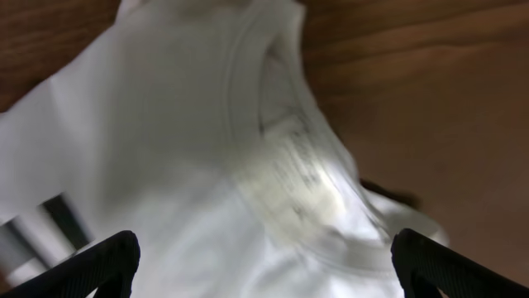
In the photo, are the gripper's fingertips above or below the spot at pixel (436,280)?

In the photo, the gripper's fingertips are above the spot at pixel (436,280).

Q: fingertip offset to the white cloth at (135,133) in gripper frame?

81 mm left, 7 mm up and 84 mm forward to get there.

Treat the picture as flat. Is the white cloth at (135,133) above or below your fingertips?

The white cloth at (135,133) appears above the fingertips in the picture.

